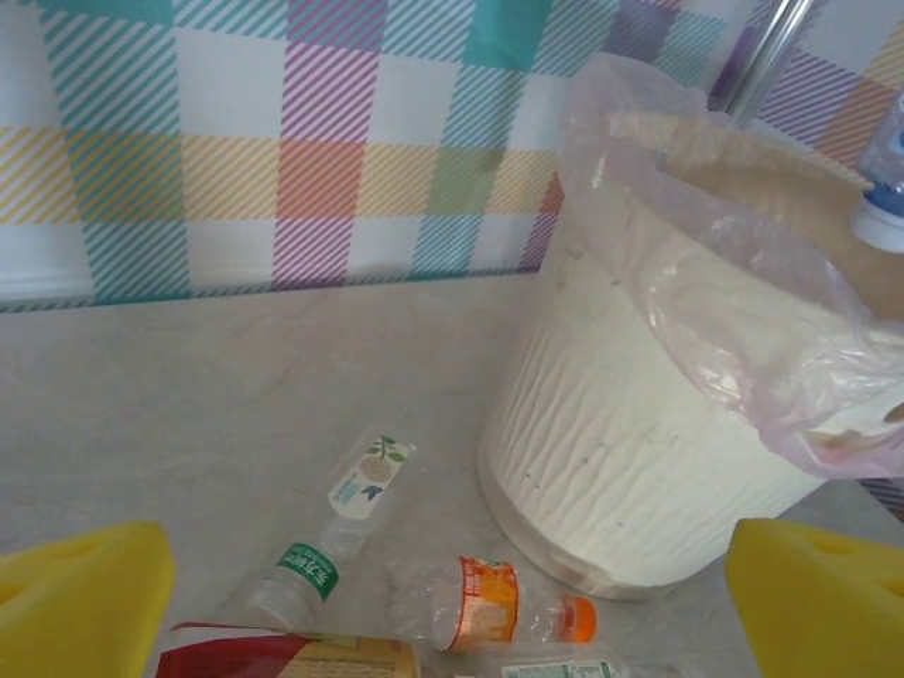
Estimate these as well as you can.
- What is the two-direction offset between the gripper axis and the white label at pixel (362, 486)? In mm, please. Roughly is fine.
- Left by 58 millimeters, down by 192 millimeters.
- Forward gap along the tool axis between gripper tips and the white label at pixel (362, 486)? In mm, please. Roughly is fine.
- 239 millimeters.
